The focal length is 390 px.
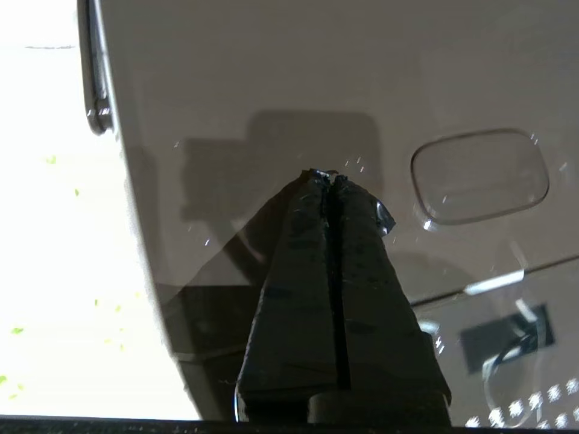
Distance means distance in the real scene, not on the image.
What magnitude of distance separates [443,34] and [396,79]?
0.036 meters

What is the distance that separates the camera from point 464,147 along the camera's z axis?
0.567 ft

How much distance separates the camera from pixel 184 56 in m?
0.151

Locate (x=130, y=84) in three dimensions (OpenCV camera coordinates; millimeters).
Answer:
(-58, -49, 143)

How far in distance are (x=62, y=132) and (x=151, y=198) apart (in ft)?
0.823

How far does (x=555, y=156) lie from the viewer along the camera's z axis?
180 mm

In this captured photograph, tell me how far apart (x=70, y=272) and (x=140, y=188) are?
21.4 centimetres

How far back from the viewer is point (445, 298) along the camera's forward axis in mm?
156

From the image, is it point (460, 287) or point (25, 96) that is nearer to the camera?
point (460, 287)

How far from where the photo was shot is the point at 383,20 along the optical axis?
17.5 cm

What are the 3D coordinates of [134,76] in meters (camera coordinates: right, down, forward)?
(-0.057, -0.052, 0.144)

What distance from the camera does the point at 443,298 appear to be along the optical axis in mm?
156

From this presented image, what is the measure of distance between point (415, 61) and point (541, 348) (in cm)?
13.4

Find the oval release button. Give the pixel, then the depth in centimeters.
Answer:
[479, 176], 17.2 centimeters

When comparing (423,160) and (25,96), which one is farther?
(25,96)

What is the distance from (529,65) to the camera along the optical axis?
0.188 metres

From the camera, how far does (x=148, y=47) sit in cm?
14.7
